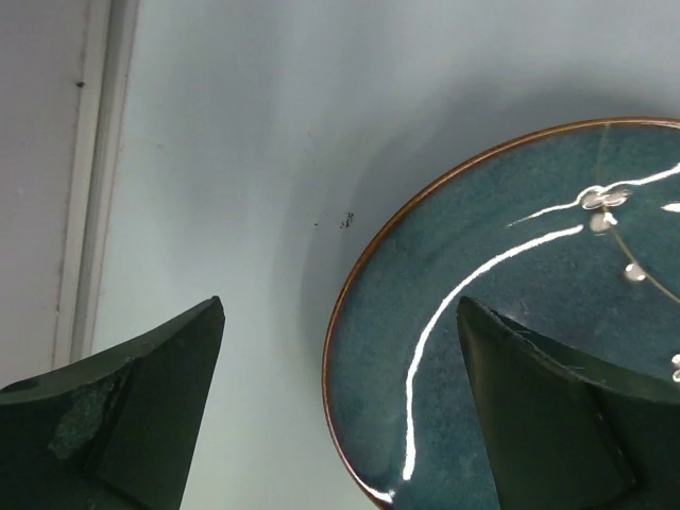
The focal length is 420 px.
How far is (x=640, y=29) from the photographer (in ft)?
0.49

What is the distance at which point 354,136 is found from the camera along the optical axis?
0.552 feet

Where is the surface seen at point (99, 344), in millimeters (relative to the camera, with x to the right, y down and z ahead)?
(-125, 49, 214)

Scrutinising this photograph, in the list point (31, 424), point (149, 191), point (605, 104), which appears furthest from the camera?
point (149, 191)

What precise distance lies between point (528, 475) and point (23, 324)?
9.53 inches

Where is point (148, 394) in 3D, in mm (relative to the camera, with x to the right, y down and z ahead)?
(-43, 32, 92)

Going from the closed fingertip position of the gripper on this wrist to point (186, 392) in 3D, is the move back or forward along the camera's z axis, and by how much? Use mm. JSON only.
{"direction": "back", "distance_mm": 36}

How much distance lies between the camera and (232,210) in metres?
0.18

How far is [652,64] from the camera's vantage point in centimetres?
15.3

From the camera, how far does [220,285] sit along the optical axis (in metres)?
0.19

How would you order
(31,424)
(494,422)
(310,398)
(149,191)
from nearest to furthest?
(31,424) → (494,422) → (149,191) → (310,398)

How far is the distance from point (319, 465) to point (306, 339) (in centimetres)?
7.8

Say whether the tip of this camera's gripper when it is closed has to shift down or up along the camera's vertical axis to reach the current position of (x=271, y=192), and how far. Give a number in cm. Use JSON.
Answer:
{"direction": "up", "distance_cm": 4.2}

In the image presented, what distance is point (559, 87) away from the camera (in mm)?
158

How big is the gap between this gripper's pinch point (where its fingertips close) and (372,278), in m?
0.03

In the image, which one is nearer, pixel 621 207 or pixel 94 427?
pixel 94 427

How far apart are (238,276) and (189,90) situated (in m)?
0.08

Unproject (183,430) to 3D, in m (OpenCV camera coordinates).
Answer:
(-0.043, 0.049, 0.112)

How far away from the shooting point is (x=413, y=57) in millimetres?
158

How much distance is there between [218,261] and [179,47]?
0.292 ft

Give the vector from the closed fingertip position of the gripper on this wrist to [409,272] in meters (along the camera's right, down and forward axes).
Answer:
(0.031, -0.008, 0.028)

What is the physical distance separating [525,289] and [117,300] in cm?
19.0

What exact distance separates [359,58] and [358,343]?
11.8 cm

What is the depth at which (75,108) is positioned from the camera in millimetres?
190

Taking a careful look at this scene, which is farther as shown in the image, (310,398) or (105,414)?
(310,398)

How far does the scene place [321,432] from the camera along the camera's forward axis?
21.5cm

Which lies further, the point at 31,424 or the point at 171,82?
the point at 171,82
